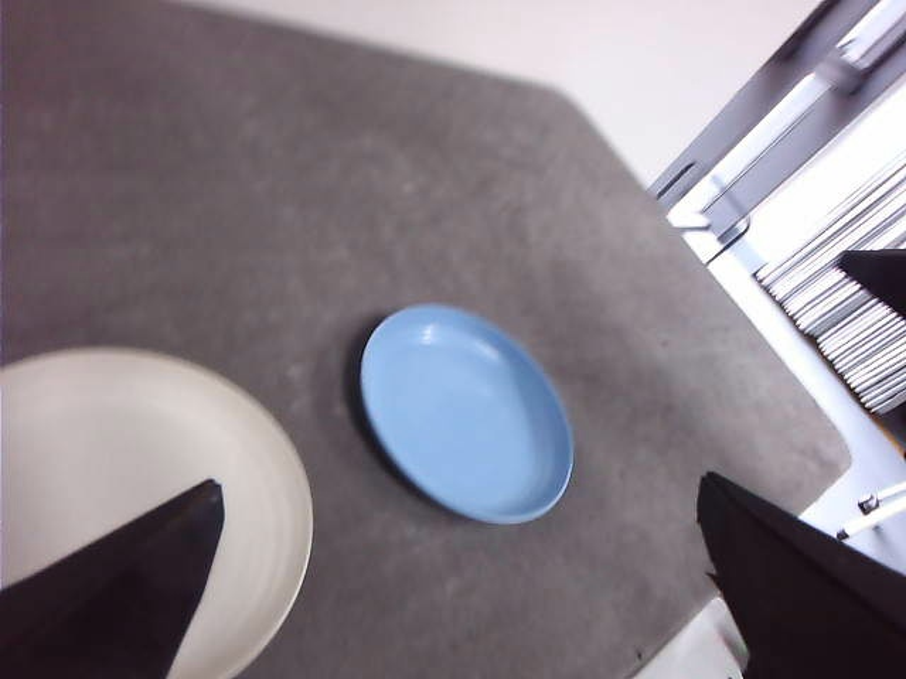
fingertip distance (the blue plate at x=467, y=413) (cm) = 41.4
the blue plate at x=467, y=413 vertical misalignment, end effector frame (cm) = down: 17.4
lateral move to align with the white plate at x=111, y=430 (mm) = left: 207
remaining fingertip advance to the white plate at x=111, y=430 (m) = 0.230
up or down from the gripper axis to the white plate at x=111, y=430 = down
